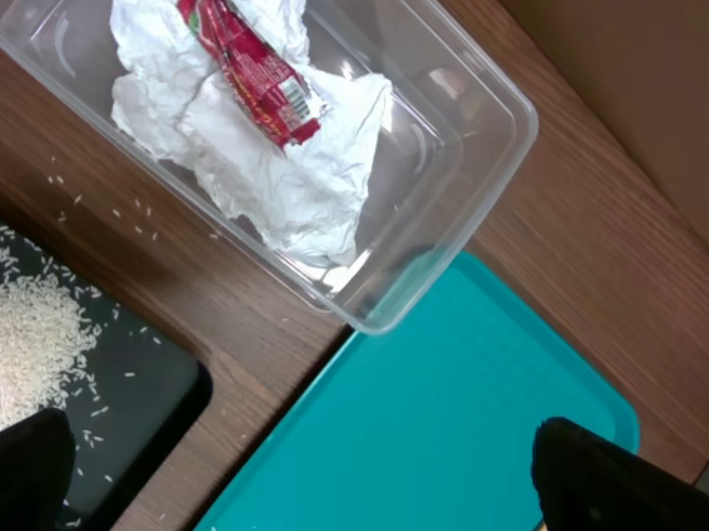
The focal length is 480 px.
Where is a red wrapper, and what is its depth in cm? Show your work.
Location: (272, 91)
Endpoints: (229, 83), (269, 46)
Size in the image = sqrt((269 - 229)^2 + (83 - 46)^2) = 54 px
Physical size ≈ 4.0 cm
Depth = focal length * physical size / size in the image = 480 * 4.0 / 54 = 35.6 cm
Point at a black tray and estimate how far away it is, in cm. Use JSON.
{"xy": [157, 399], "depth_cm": 37.4}
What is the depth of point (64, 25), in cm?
33.7
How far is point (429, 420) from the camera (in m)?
0.428
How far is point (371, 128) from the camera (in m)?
0.379
